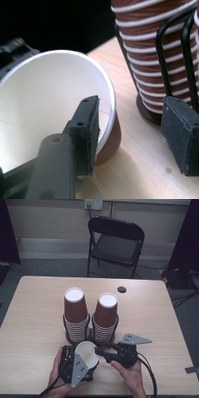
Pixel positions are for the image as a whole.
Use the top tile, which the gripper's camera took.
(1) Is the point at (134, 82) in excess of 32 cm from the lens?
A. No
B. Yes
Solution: A
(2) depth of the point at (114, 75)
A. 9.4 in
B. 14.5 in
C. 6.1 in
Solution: B
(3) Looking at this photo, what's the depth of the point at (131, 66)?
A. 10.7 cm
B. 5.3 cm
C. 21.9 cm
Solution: C
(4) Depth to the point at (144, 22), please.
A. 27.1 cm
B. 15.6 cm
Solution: B
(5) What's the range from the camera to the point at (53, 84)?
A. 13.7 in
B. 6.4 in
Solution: B
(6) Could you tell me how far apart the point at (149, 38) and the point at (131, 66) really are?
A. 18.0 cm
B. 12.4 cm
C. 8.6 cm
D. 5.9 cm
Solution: D
